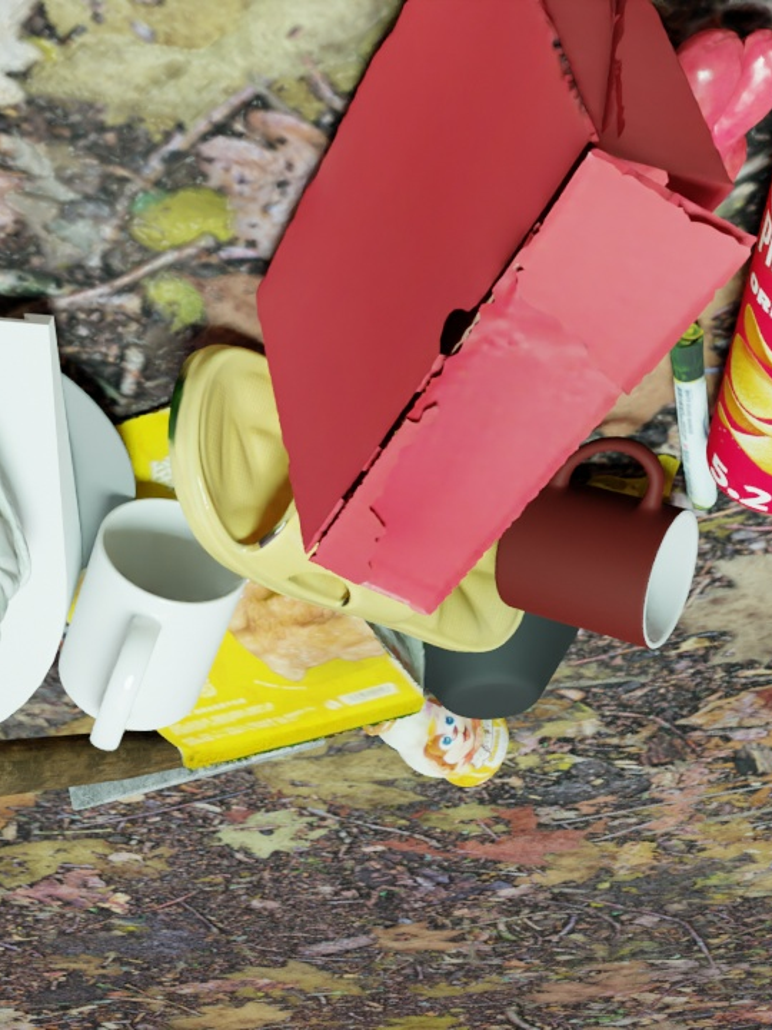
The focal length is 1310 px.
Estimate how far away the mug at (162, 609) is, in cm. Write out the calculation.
Endpoints: (175, 500), (96, 747)
Physical size ≈ 12.6 cm
Size in pixels = √((175 − 96)² + (747 − 500)²) = 259 px
Depth = focal length × physical size / size in pixels = 1310 × 12.6 / 259 = 63.7 cm
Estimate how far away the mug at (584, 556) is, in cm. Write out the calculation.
Endpoints: (503, 535), (690, 587)
Physical size ≈ 10.0 cm
Size in pixels = √((690 − 503)² + (587 − 535)²) = 194 px
Depth = focal length × physical size / size in pixels = 1310 × 10.0 / 194 = 67.5 cm
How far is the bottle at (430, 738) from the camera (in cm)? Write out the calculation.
Endpoints: (372, 727), (503, 762)
Physical size ≈ 9.3 cm
Size in pixels = √((503 − 372)² + (762 − 727)²) = 136 px
Depth = focal length × physical size / size in pixels = 1310 × 9.3 / 136 = 89.6 cm
